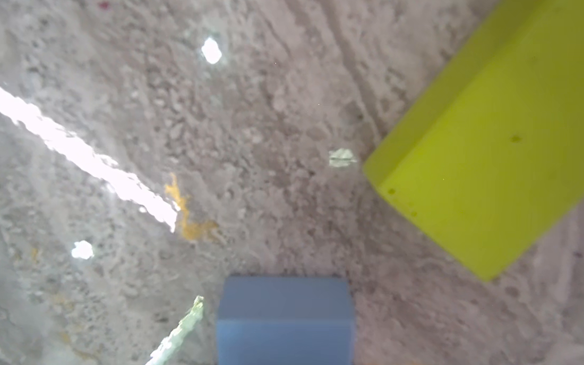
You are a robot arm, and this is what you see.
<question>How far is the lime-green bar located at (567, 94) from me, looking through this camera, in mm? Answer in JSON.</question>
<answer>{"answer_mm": 59}</answer>
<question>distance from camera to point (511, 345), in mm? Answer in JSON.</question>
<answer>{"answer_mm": 95}</answer>
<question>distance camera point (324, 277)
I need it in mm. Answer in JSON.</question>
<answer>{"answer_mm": 85}</answer>
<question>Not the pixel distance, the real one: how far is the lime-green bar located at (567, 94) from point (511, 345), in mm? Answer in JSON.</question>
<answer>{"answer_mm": 65}</answer>
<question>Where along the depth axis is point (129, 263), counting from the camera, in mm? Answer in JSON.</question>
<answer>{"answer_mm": 83}</answer>
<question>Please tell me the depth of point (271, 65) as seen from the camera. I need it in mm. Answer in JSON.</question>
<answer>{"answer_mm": 70}</answer>
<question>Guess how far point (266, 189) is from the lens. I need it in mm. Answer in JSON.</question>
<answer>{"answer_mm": 78}</answer>
